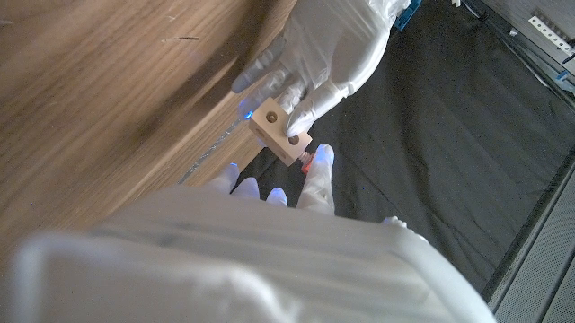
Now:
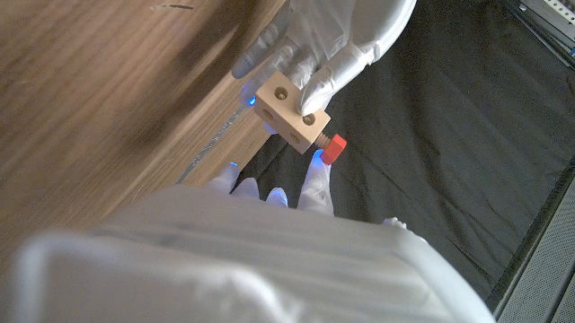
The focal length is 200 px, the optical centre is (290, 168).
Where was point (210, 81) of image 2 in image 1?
[211, 97]
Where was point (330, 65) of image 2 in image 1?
[312, 97]
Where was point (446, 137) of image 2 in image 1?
[434, 153]
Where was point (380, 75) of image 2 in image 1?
[373, 90]
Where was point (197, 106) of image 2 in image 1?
[198, 118]
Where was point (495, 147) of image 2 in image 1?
[481, 164]
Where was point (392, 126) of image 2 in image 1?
[383, 139]
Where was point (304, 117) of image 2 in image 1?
[289, 138]
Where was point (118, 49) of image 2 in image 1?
[132, 74]
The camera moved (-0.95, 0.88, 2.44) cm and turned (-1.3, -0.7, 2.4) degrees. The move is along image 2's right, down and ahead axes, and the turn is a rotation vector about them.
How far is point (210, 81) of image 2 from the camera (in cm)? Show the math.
Match in image 1: (211, 97)
Lens distortion: small, but non-square pixels can throw off triangulation
Estimated depth ≈ 25.2 cm
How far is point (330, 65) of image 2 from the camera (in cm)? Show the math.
Match in image 1: (312, 97)
Lens distortion: small, but non-square pixels can throw off triangulation
Estimated depth ≈ 16.6 cm
